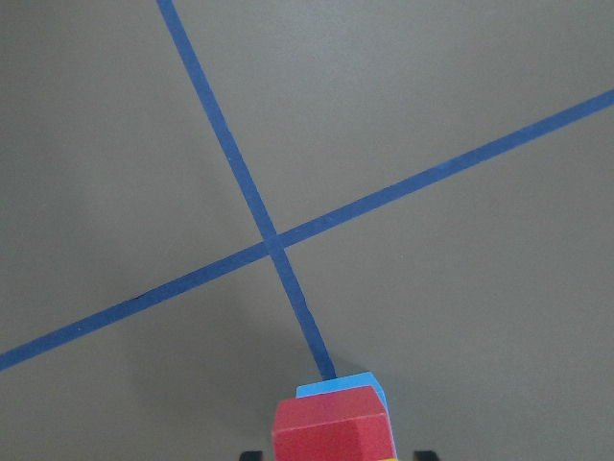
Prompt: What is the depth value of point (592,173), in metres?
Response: The depth is 0.303 metres.

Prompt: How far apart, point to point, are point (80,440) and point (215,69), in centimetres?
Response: About 25.9 centimetres.

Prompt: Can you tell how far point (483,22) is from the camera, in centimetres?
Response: Maybe 31.2 centimetres.

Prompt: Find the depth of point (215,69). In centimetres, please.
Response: Roughly 30.7 centimetres from the viewpoint.

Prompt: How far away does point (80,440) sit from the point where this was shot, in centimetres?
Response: The depth is 28.4 centimetres.

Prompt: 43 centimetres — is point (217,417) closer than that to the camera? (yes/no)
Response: Yes.

